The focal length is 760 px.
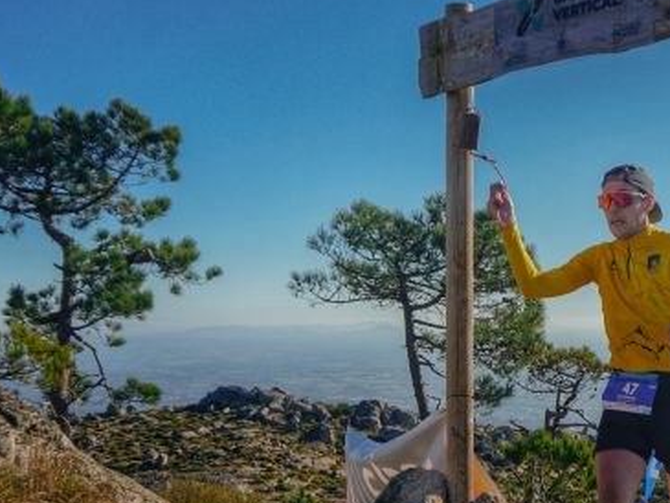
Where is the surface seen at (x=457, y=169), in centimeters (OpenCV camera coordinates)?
(76, -50, 458)

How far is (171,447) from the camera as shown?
24.4 meters

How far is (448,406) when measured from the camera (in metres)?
4.64

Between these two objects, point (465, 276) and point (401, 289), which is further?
point (401, 289)

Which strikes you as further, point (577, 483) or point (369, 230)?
point (369, 230)

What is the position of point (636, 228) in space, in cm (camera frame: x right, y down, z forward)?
(157, -12, 374)

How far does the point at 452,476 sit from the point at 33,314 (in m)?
15.5

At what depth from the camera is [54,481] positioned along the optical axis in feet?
20.5

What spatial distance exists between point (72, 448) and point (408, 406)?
34680 mm

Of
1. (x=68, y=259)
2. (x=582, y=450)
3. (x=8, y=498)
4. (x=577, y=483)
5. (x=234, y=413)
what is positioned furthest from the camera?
(x=234, y=413)

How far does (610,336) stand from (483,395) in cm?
1460

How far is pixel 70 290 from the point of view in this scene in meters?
18.2

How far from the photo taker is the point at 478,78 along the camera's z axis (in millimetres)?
4451

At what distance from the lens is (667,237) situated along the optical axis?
3620 mm

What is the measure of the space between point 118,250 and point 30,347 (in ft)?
11.3

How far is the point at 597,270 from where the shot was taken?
3865mm

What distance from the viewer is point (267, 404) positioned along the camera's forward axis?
34.2 metres

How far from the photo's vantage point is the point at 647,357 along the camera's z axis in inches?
138

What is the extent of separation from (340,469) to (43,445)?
659 inches

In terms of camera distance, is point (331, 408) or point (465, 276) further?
point (331, 408)

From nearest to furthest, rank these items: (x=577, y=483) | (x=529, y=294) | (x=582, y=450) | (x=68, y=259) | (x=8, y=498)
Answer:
(x=529, y=294), (x=8, y=498), (x=582, y=450), (x=577, y=483), (x=68, y=259)

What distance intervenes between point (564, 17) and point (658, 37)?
0.58 metres

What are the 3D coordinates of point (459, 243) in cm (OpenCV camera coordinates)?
(77, -5, 460)
